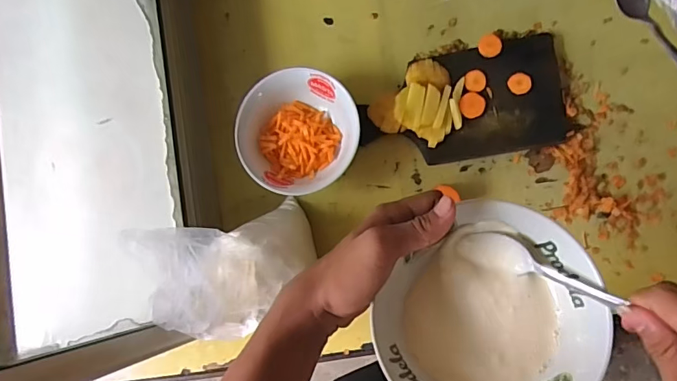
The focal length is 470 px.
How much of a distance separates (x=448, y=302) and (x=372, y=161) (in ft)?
1.008

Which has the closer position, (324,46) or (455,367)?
(455,367)

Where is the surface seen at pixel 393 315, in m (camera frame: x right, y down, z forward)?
(0.041, 0.093, 0.342)

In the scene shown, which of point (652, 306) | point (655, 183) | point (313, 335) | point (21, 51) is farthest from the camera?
point (21, 51)

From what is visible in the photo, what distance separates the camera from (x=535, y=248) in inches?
13.24

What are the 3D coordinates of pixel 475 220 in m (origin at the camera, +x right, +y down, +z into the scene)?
(0.102, 0.023, 0.343)

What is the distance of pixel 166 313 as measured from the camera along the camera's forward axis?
0.446m

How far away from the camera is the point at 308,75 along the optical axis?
0.618 metres

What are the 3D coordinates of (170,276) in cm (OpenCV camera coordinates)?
(-16.0, 8.3, 45.4)

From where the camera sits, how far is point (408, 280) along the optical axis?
1.148ft

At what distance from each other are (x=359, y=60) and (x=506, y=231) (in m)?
0.386

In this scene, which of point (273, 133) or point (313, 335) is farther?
point (273, 133)

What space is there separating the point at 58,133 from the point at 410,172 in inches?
18.77

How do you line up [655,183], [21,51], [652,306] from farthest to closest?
[21,51] → [655,183] → [652,306]

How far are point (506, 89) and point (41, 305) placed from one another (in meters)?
0.658

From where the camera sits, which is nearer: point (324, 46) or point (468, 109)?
point (468, 109)

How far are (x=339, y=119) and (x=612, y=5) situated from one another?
383 millimetres

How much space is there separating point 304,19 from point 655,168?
505mm

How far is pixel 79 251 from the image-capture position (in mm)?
673

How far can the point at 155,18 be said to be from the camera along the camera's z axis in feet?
2.060

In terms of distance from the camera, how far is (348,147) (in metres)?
0.594

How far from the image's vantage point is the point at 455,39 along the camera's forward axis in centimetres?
63.8

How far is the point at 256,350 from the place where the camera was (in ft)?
1.042
